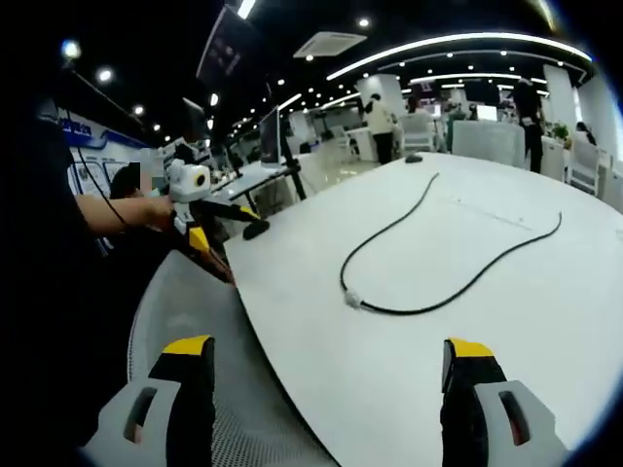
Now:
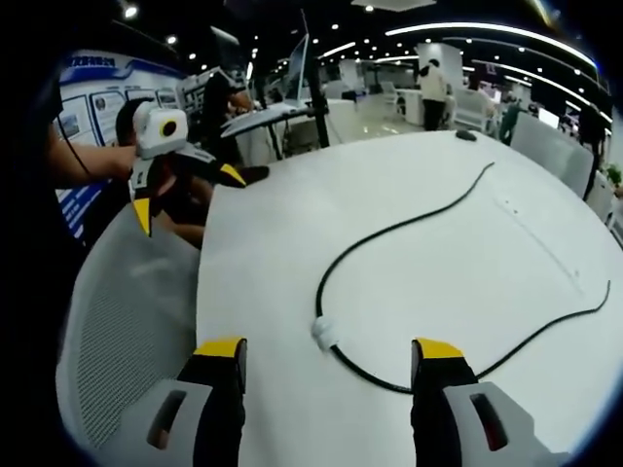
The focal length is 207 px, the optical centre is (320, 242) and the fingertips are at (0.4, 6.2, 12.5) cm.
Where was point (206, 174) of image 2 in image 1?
[229, 215]
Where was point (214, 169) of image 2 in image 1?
[235, 210]
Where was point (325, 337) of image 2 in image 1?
[356, 298]
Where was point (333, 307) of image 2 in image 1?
[352, 285]
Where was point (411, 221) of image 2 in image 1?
[385, 229]
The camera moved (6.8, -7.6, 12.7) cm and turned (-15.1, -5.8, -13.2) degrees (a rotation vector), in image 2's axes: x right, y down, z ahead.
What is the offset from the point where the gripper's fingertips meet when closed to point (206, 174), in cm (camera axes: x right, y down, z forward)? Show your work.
Match in image 1: (229, 215)
Lens distortion: too large to triangulate
Depth by eye ≈ 25.7 cm
Right of the camera ≈ -16.6 cm
Down from the camera ≈ -9.9 cm
Offset = (right, down, depth) - fingertips = (-16.6, -9.9, 25.7) - (0.4, 6.2, 12.5) = (-17.0, -16.1, 13.2) cm
Is that point where the fingertips would close? no
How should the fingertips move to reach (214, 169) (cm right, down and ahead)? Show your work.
Match in image 1: (235, 210)
Lens distortion: too large to triangulate
Depth by eye ≈ 25.8 cm
Right of the camera ≈ -15.3 cm
Down from the camera ≈ -10.5 cm
Offset = (right, down, depth) - fingertips = (-15.3, -10.5, 25.8) - (0.4, 6.2, 12.5) = (-15.7, -16.7, 13.3) cm
Is that point where the fingertips would close? no
